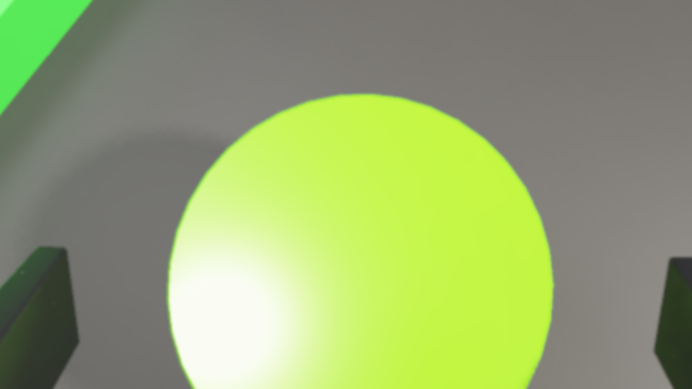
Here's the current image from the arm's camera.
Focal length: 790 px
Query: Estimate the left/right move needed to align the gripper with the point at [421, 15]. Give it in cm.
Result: Right by 1.2 cm.
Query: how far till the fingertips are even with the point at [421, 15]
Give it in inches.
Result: 3.4 in.
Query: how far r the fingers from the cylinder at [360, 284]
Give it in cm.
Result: 0.3 cm.
